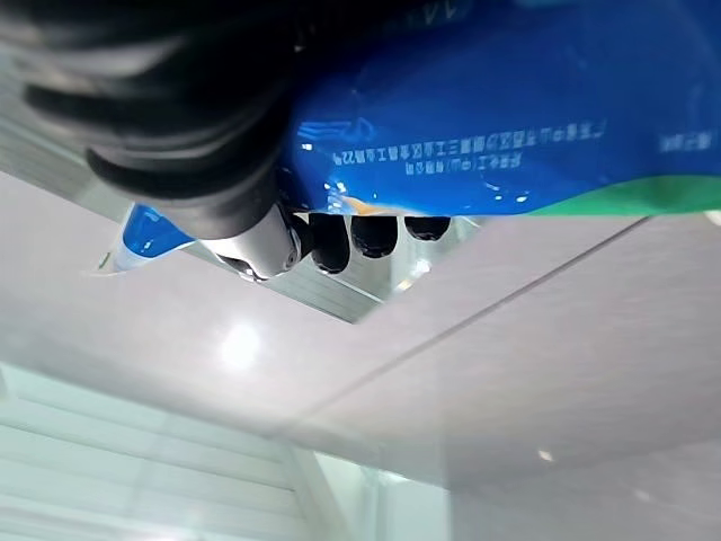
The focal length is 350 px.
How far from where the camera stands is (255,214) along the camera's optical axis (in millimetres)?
76

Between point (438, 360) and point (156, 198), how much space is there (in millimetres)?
925

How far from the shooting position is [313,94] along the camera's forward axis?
0.07 m

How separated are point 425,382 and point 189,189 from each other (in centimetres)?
102.2

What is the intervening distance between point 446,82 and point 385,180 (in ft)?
0.07

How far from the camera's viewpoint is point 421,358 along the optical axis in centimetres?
92.7

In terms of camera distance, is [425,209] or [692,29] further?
[425,209]

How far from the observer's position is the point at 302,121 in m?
0.07

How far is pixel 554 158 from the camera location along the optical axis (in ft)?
0.20

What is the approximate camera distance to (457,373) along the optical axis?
3.112 feet

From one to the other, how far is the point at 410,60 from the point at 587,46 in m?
0.03

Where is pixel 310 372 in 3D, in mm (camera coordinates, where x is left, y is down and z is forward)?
(99, 260, 1087)

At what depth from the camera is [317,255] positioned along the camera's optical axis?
5.07 inches

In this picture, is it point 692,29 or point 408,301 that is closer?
point 692,29

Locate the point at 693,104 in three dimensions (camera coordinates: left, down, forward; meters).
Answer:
(-0.050, -0.026, 0.049)

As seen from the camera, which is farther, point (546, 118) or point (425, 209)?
point (425, 209)

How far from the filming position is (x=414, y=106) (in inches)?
2.51

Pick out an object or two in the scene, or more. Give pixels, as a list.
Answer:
- tube (507, 112)
